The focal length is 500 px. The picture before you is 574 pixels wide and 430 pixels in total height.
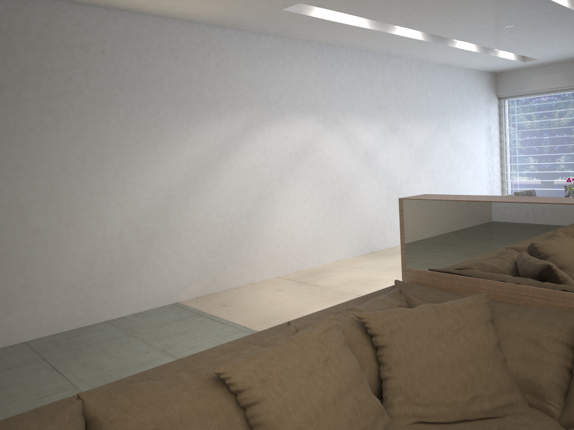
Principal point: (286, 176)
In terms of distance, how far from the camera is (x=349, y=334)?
1653mm

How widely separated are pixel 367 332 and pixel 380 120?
16.2 feet

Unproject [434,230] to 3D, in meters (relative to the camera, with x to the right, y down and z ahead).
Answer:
(0.65, 0.24, 2.17)

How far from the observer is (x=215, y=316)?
392 cm

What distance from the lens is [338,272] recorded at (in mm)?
5180

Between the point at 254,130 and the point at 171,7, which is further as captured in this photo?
the point at 254,130

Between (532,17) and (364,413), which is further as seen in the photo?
(532,17)

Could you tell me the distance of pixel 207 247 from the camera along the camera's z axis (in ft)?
15.1

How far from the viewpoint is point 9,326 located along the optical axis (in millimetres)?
3496

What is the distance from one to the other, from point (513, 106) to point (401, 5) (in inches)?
197

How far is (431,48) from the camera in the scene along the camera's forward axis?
6195mm

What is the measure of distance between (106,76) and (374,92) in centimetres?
343

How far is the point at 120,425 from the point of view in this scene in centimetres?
114

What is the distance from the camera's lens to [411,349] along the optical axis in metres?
1.57

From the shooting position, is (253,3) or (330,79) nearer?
(253,3)

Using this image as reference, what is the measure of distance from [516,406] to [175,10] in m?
3.72

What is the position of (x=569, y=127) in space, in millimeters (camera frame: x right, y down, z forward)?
(4442, -758, 7800)

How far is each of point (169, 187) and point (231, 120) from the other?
921 millimetres

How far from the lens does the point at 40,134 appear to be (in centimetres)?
364

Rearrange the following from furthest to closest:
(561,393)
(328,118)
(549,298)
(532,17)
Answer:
1. (328,118)
2. (532,17)
3. (549,298)
4. (561,393)

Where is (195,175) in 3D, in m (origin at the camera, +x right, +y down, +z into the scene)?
(-0.83, 0.00, 4.51)

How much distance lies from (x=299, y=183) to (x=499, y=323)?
3760mm

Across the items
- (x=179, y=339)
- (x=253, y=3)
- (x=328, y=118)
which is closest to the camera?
(x=179, y=339)
